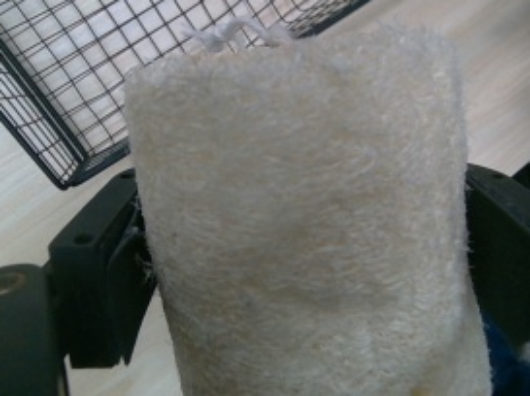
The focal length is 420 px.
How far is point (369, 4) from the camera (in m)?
0.292
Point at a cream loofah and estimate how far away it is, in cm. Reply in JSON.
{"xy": [298, 138], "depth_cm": 6.3}
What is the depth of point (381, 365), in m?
0.071
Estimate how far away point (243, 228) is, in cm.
6.8
